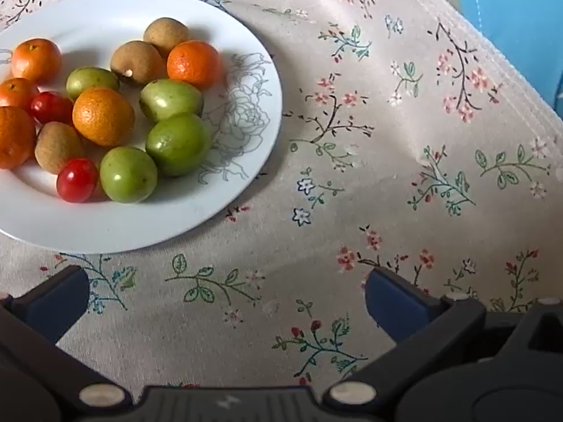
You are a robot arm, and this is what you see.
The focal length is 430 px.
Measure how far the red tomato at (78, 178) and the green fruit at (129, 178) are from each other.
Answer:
26 mm
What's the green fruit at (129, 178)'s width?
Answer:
27 mm
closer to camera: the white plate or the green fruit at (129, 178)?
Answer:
the green fruit
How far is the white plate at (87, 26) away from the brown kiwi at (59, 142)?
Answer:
119 mm
